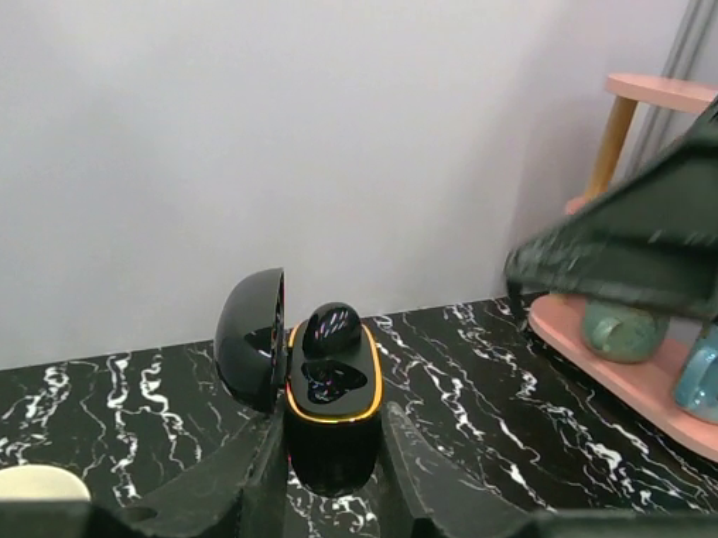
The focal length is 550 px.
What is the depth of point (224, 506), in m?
0.078
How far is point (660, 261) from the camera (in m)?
0.197
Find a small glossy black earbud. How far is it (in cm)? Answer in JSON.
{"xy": [334, 325], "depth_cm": 14.8}
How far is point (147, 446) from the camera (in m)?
0.575
